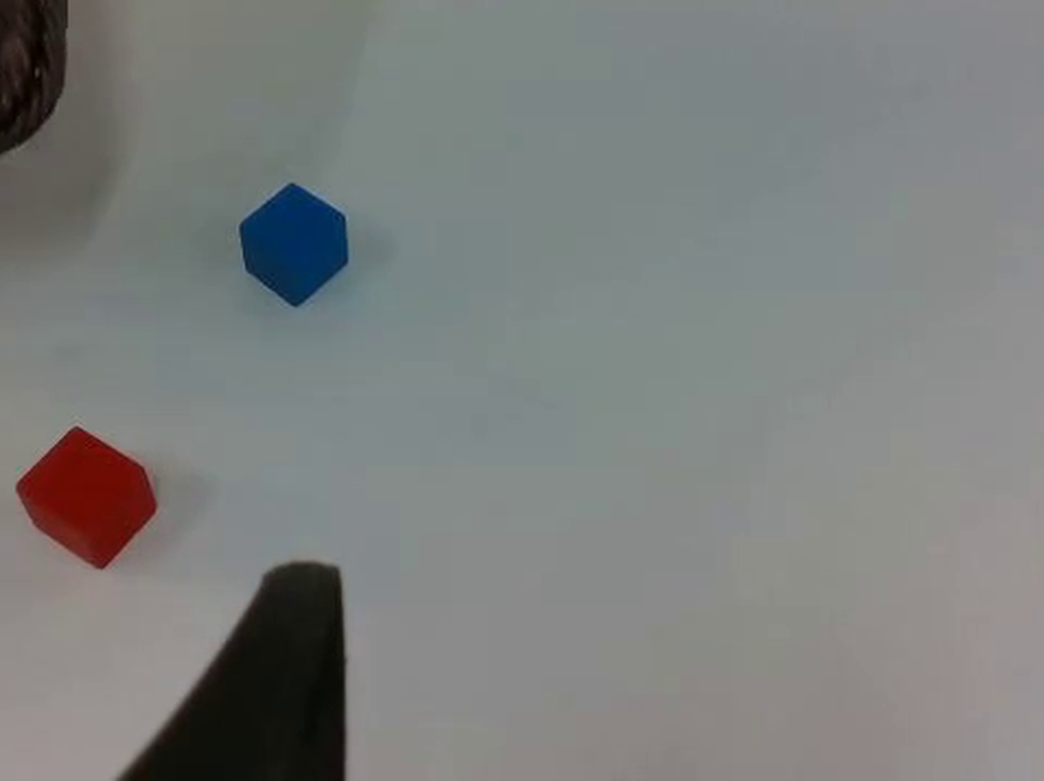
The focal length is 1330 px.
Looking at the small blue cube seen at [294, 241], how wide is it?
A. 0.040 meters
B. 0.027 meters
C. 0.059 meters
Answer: A
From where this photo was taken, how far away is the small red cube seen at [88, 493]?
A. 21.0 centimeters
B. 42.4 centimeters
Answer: B
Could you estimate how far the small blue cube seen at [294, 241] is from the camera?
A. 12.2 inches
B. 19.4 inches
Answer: B
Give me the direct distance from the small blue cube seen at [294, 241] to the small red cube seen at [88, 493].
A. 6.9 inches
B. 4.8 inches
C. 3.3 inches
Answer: B
